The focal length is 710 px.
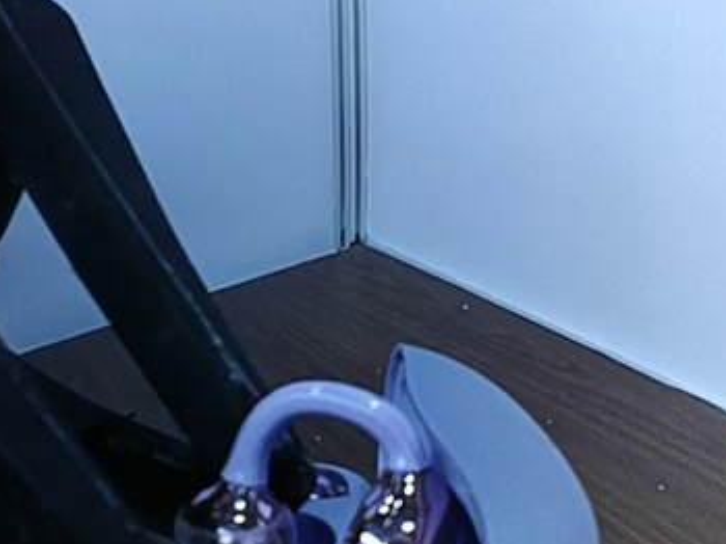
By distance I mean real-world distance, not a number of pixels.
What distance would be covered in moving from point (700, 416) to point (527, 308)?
0.235m

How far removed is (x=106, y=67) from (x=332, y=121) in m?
0.315

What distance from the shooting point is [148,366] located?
79mm

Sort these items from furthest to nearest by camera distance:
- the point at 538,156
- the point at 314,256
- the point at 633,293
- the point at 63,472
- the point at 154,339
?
the point at 314,256 → the point at 538,156 → the point at 633,293 → the point at 154,339 → the point at 63,472

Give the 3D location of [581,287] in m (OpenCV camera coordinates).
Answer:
(0.222, 0.015, 0.692)

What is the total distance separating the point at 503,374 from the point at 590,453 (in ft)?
0.408

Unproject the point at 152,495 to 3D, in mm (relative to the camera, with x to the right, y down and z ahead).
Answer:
(-27, 29, 85)

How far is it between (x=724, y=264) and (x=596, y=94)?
0.639ft

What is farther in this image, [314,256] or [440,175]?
[314,256]

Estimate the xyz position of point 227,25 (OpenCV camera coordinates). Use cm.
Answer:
(-14.5, -27.3, 73.7)

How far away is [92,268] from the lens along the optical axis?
0.255 feet

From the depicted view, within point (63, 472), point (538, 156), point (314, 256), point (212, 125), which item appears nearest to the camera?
point (63, 472)

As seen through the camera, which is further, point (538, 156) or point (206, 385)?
point (538, 156)

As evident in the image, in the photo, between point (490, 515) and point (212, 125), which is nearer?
point (490, 515)

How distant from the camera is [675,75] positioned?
22.13 inches

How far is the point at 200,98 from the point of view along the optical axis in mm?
743

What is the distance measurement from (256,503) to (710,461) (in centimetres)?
53.7

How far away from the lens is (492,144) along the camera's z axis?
735 mm

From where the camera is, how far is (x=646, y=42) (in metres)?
0.573

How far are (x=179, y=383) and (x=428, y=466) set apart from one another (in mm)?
30

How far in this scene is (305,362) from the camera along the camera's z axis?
63.7 cm

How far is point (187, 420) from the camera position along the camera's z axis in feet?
0.262

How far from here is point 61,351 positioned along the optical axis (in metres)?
0.631
